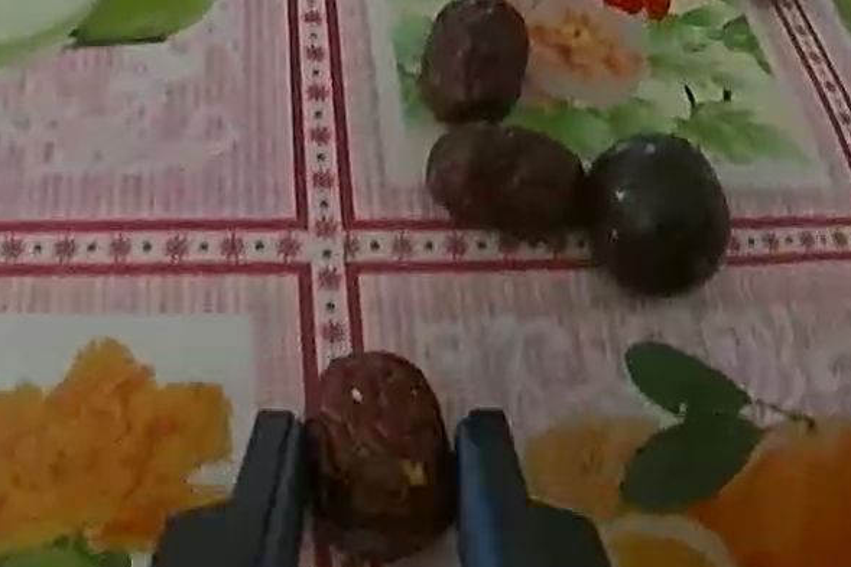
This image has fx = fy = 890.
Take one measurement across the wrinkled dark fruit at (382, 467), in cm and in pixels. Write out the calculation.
Real size ~ 2.9 cm
Opposite edges: (371, 352), (391, 561)
Size in pixels = sqrt((391 - 371)**2 + (561 - 352)**2) = 210 px
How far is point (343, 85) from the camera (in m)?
0.165
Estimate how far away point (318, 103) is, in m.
0.162
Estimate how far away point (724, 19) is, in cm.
19.5
